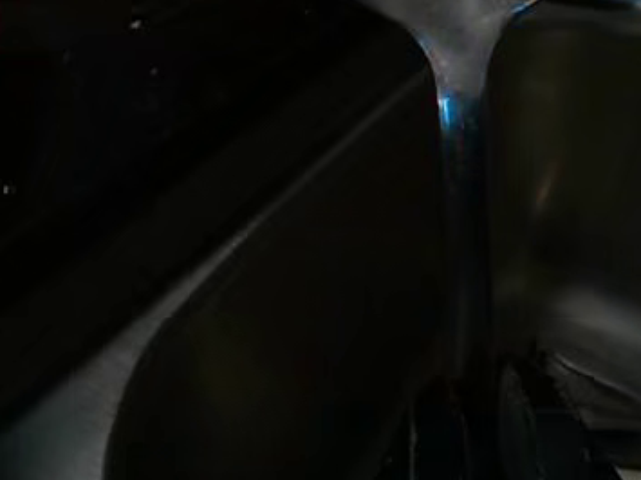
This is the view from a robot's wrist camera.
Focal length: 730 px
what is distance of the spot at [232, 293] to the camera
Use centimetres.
21.5

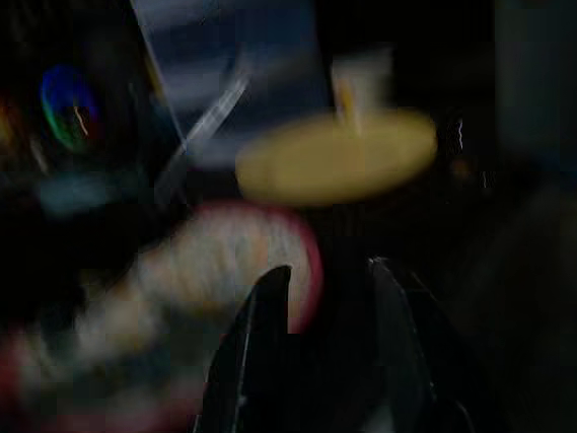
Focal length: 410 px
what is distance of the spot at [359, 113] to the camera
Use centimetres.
51.1

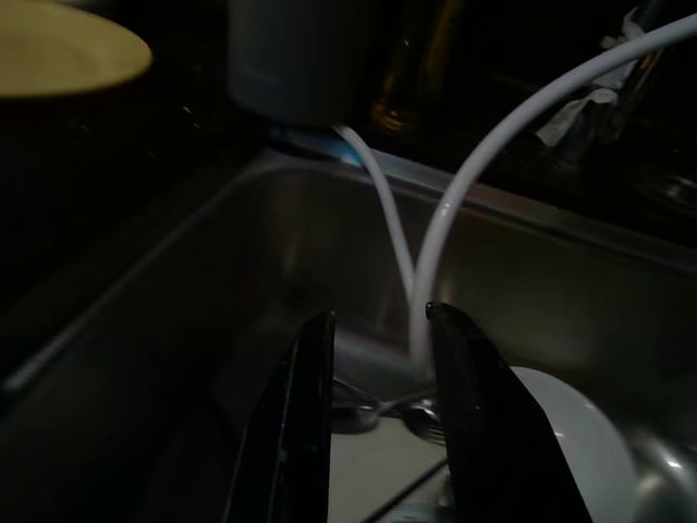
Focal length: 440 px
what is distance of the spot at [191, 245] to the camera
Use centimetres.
26.3

